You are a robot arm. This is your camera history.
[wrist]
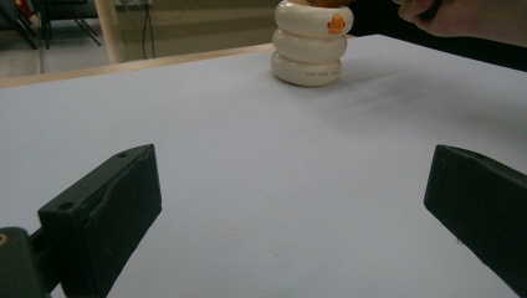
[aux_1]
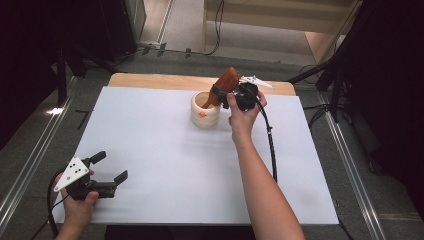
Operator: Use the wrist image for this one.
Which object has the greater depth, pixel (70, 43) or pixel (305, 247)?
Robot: pixel (70, 43)
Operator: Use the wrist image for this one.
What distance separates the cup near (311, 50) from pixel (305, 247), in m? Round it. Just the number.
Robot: 0.26
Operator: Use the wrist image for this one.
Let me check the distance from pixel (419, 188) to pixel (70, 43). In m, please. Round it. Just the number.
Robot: 3.40
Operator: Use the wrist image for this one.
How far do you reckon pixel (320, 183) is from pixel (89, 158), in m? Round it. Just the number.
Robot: 0.19
